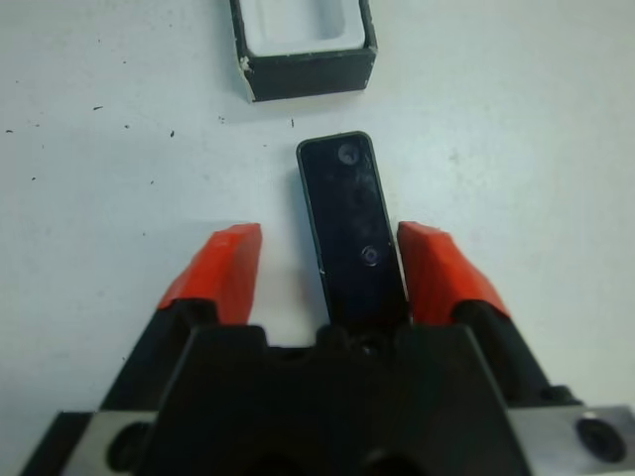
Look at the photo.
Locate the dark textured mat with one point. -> dark textured mat not found
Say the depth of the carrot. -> not visible
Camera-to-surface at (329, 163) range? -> 0.105 m
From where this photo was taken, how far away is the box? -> 0.107 m
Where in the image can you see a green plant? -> green plant not visible
